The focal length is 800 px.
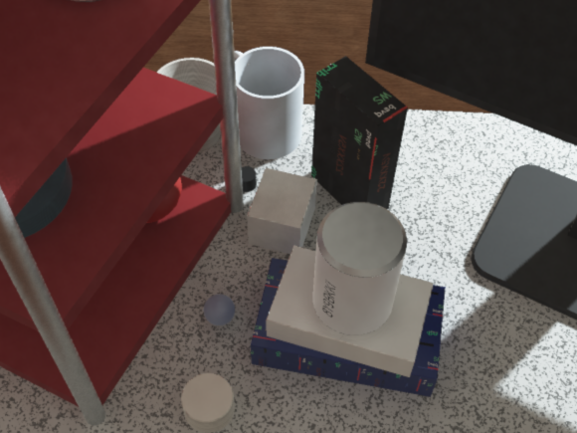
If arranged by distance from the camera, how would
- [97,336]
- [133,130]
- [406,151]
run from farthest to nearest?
[406,151] > [97,336] > [133,130]

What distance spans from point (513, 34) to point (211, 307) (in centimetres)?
38.1

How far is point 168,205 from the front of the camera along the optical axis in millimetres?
827

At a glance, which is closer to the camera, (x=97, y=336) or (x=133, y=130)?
(x=133, y=130)

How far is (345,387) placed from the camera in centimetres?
77.3

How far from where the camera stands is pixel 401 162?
0.936 meters

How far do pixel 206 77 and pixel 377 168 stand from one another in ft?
0.814

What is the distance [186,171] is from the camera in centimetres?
92.5

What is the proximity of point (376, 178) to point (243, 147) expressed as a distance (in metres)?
0.191

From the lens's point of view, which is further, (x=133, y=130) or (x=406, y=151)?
(x=406, y=151)

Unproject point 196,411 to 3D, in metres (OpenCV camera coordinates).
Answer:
(-0.084, 0.178, 0.727)

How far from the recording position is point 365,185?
0.828m

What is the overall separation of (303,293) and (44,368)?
10.20 inches

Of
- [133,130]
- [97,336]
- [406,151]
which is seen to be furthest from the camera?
[406,151]

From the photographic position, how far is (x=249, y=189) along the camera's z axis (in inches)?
35.62

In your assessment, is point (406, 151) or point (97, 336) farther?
point (406, 151)

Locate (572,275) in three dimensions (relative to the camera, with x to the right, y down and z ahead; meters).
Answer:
(0.298, 0.062, 0.837)

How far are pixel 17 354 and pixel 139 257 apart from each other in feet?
0.506

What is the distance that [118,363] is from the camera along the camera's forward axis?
766mm

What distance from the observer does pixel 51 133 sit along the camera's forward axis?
20.63 inches

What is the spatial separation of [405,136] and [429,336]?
0.954 ft

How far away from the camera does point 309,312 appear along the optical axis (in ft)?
2.410

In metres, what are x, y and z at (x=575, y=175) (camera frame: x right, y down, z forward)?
(0.334, -0.047, 0.927)
